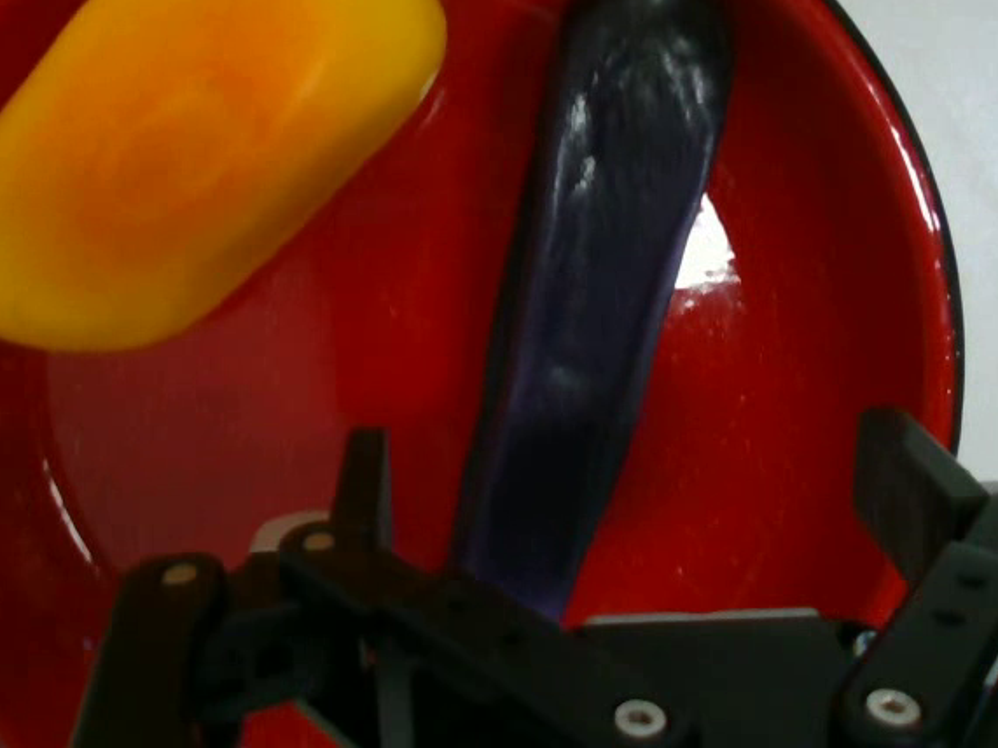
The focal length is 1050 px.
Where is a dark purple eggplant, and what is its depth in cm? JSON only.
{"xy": [614, 224], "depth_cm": 21.7}
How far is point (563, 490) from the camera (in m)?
0.227
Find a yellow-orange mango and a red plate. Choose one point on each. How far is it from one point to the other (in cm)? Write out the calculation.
Yellow-orange mango: pixel (177, 119), depth ≈ 20.1 cm
Red plate: pixel (815, 348), depth ≈ 25.0 cm
Gap in the image plane ≈ 14.5 cm
Depth gap = 25.0 − 20.1 = 4.9 cm
Total distance = √(gap in the image plane² + depth gap²) = √(14.5² + 4.9²) = 15.3 cm
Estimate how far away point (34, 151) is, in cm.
20.5
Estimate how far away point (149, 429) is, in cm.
25.8
